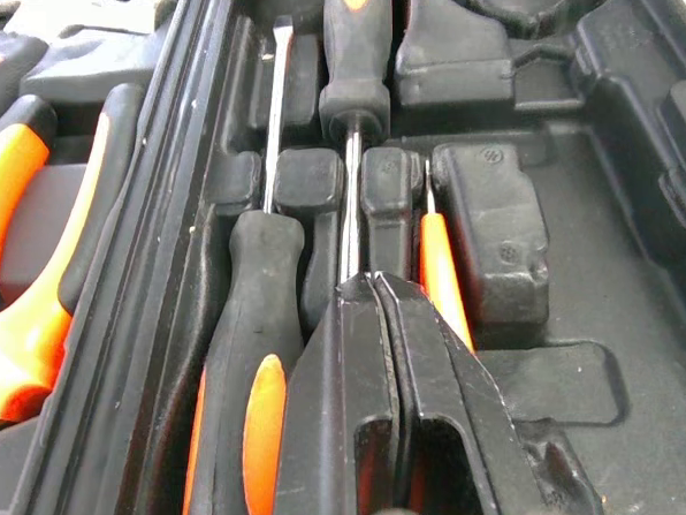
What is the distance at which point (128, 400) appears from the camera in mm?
94

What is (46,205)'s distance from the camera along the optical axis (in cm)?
13.5

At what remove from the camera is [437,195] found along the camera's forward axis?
124 millimetres

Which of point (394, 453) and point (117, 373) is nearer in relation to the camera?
point (394, 453)

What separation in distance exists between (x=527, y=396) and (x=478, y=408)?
2.16 inches

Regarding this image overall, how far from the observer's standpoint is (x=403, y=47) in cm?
14.7

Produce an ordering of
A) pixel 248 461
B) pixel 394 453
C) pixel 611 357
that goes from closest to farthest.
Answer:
pixel 394 453 → pixel 248 461 → pixel 611 357

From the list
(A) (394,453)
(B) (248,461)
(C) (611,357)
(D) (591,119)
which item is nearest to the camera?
(A) (394,453)

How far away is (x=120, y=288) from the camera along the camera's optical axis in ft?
0.348

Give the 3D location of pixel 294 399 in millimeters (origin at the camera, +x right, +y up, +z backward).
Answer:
(-7, -20, -63)

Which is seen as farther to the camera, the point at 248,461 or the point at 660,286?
the point at 660,286

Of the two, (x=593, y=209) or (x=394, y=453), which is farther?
(x=593, y=209)

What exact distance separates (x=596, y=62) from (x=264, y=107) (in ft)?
0.342

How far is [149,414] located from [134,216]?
0.052m

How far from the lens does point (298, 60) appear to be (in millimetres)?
165

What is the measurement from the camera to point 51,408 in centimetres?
9.2

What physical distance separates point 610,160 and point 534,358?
2.65 inches

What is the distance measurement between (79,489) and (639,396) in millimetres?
121

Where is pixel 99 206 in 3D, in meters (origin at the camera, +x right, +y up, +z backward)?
(-0.066, 0.014, -0.121)

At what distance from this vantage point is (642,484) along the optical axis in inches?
3.78

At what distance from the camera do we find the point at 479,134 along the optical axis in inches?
5.88

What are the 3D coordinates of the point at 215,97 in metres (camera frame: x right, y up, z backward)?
(-0.040, 0.050, -0.142)

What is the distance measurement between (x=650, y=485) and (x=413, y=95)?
0.389 ft
